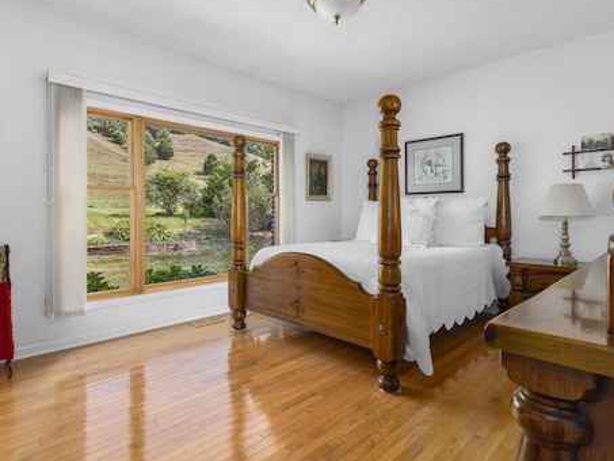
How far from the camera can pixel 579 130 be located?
3.51 meters

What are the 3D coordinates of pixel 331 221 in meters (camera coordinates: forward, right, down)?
(5.20, 0.33, -0.14)

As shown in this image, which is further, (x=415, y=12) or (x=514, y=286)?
(x=514, y=286)

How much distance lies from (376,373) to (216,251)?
2.30 m

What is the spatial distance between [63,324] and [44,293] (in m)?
0.30

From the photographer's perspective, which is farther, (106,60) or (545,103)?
(545,103)

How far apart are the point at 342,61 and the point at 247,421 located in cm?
339

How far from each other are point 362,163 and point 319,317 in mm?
2912

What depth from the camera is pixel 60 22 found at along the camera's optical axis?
2678 mm

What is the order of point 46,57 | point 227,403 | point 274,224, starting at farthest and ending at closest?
point 274,224 → point 46,57 → point 227,403

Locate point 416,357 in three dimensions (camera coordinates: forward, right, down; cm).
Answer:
(241, 69, 80)

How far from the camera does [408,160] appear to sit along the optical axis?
462 cm

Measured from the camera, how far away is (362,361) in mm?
2748

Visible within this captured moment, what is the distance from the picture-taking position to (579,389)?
525 millimetres

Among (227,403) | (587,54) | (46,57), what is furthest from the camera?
(587,54)

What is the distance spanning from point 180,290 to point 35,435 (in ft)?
6.22

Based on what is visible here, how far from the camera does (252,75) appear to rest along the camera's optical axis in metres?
4.06

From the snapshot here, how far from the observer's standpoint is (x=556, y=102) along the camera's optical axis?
3.61 m

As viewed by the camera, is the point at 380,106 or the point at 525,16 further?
the point at 525,16

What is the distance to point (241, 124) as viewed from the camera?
3992 millimetres

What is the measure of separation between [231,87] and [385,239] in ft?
8.62

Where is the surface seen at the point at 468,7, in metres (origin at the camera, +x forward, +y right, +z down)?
(2.81, 1.23, -1.72)

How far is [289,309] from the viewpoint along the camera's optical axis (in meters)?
2.99
